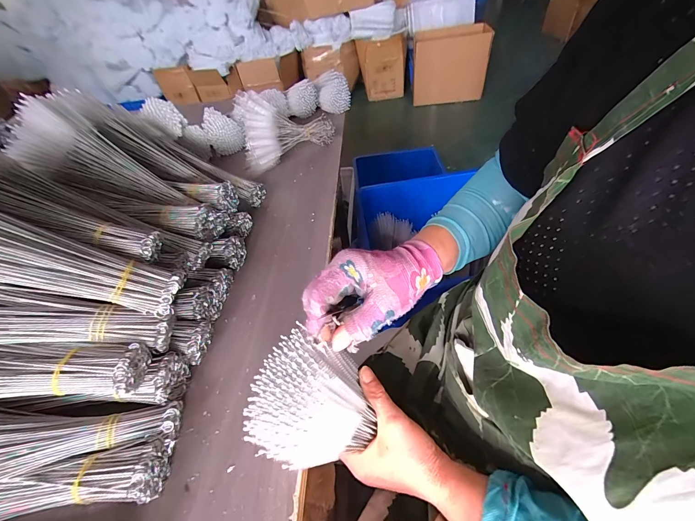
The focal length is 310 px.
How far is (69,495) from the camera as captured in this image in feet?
0.856

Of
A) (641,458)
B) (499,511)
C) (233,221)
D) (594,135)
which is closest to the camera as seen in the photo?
(641,458)

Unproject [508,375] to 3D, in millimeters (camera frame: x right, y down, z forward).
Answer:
(140, 100, 266)

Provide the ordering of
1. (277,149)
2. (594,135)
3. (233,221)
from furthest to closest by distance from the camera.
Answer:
(277,149)
(233,221)
(594,135)

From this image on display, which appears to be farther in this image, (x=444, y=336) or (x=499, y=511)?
(x=444, y=336)

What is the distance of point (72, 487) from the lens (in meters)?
0.260

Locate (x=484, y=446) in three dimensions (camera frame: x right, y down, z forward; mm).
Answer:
(141, 192, 315)

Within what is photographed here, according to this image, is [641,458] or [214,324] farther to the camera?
[214,324]

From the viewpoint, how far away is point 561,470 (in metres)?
0.178

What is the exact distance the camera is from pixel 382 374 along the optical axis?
40.3 cm

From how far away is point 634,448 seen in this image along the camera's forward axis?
0.154 m

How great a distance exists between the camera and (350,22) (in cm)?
207.0

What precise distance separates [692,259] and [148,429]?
1.368 feet

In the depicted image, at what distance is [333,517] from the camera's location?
0.371 m

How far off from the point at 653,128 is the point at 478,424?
0.906ft

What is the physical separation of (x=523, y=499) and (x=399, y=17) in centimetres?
259.2

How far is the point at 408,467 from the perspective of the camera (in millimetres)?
272

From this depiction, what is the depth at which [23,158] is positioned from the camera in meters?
0.423

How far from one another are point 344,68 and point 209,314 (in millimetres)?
2518

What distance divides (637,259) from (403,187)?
0.770m

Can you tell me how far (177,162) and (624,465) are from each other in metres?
0.655

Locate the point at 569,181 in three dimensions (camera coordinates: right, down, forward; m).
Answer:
(0.144, -0.051, 0.197)

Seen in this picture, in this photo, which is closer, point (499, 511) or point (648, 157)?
point (648, 157)
